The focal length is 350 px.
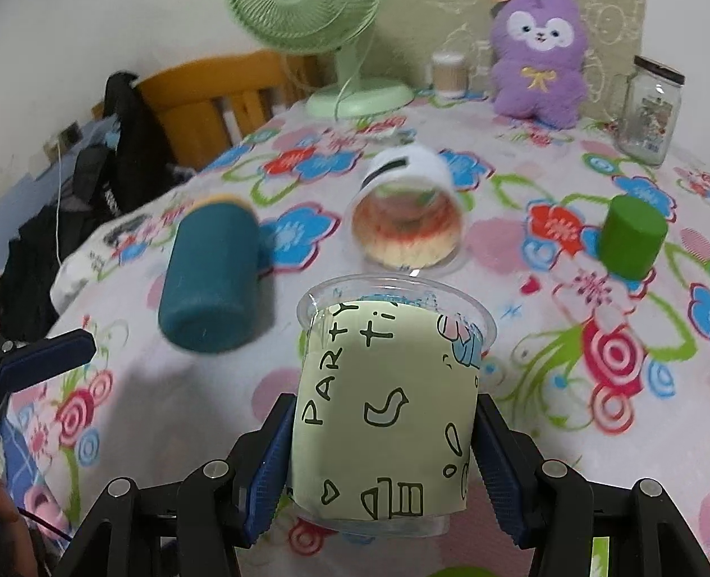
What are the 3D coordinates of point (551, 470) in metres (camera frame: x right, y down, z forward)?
(0.048, 0.045, 0.066)

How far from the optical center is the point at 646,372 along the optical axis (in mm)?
150

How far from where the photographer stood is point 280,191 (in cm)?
33.8

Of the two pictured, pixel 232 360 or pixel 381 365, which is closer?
pixel 381 365

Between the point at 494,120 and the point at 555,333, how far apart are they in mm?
345

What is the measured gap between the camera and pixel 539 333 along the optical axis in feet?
0.605

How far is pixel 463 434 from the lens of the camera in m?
0.089

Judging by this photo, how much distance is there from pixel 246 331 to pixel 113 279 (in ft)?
0.702

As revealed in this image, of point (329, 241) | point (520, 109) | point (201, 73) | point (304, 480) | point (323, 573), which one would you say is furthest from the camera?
point (201, 73)

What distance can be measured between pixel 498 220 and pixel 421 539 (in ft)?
0.764

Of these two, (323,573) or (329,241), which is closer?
(323,573)

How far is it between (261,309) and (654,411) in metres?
0.262

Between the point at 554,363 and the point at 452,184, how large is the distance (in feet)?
0.404

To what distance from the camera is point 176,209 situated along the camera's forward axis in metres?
0.361

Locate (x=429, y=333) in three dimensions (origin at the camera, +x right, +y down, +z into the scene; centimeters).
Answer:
(2.1, 1.3, 9.7)

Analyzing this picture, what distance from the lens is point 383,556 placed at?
12.1 centimetres

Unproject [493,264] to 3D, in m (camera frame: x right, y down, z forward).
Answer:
(0.096, -0.018, 0.227)

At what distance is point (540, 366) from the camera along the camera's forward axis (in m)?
0.171

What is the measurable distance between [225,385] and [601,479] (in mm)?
219

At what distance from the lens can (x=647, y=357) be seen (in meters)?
0.156

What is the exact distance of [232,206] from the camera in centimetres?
23.5

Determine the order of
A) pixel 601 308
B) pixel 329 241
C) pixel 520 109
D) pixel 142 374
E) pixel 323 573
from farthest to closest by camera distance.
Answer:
pixel 520 109
pixel 329 241
pixel 142 374
pixel 601 308
pixel 323 573

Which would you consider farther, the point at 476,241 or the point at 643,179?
the point at 643,179
